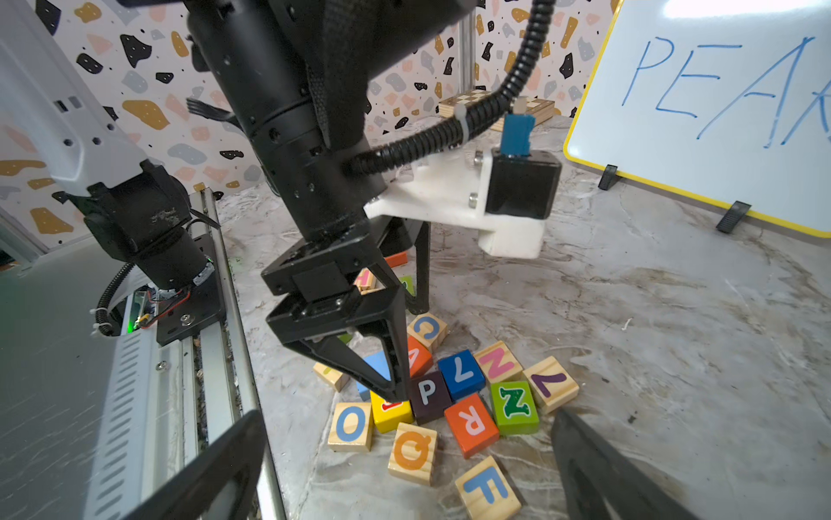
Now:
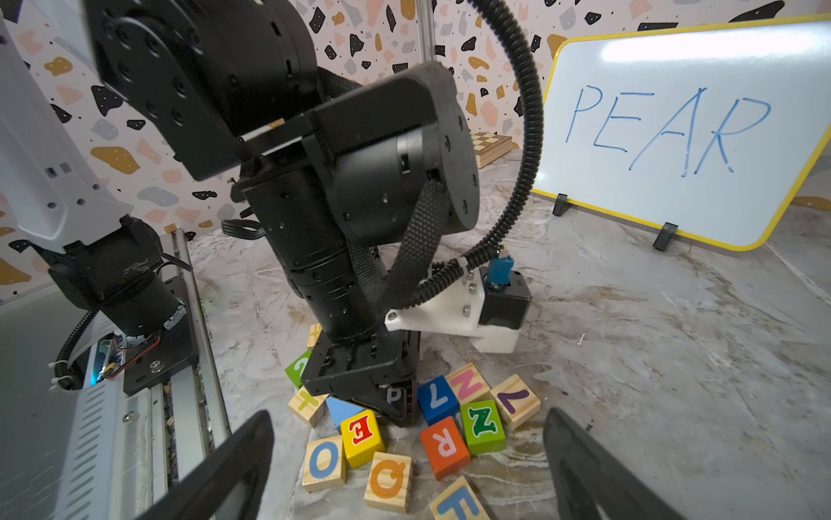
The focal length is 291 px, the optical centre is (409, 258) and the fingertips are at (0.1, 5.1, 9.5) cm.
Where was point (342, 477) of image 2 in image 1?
[366, 444]
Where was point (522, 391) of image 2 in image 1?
[559, 374]
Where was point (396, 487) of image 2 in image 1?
[421, 459]
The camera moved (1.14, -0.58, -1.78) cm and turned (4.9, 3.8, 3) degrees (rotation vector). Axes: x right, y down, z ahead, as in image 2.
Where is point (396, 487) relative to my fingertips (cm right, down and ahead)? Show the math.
Match in image 1: (421, 459)
Lens distortion: small, but non-square pixels can throw off triangulation
Depth by eye ≈ 20.7 cm
Right of the camera ≈ -0.9 cm
Down from the camera ≈ 15.2 cm
From the fingertips = (right, down, depth) − fingertips = (-0.9, 15.2, 20.7) − (0.1, 5.1, 9.5) = (-1.0, 10.1, 11.2) cm
Is that point where the fingertips would close? no
